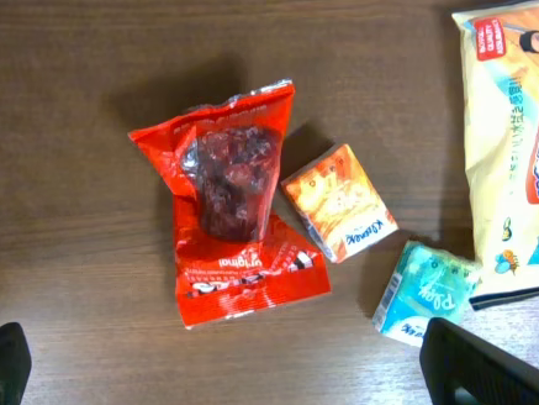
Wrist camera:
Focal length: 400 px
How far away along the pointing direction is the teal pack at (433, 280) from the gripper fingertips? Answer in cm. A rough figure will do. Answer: 17
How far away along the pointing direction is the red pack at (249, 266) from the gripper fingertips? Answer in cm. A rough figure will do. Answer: 15
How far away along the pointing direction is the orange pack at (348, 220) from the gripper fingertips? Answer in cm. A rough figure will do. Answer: 18
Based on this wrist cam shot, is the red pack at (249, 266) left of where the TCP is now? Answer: Nope.
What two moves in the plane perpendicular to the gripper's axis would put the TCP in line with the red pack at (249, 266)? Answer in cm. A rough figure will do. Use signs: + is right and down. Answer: 1, 8
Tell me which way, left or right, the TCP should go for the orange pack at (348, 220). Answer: right
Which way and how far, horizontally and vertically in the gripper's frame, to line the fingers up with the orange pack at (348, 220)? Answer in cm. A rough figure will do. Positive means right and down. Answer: 9, 7
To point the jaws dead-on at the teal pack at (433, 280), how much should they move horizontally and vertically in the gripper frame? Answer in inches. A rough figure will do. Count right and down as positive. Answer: 6, 4
